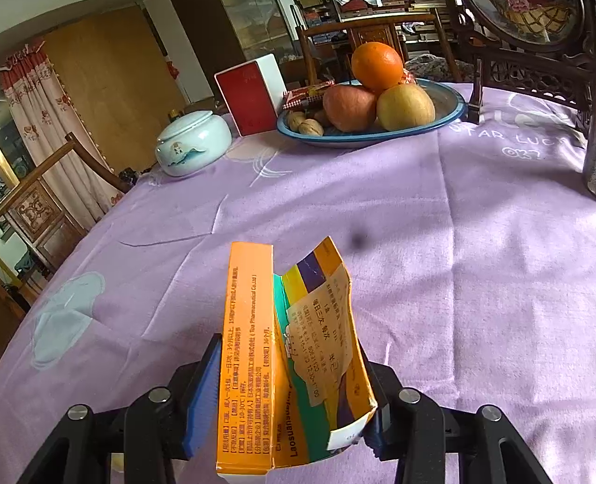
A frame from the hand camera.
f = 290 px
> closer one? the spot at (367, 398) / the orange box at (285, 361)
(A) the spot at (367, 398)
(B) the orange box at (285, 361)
(A) the spot at (367, 398)
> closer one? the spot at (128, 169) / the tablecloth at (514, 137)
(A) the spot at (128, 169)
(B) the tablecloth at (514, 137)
(B) the tablecloth at (514, 137)
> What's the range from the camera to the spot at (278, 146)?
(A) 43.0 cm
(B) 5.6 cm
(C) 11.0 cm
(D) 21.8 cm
(A) 43.0 cm
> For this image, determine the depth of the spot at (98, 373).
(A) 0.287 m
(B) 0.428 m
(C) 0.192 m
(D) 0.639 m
(C) 0.192 m
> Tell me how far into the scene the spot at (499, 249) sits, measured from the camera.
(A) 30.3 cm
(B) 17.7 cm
(B) 17.7 cm
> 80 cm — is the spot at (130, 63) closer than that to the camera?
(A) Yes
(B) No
(B) No
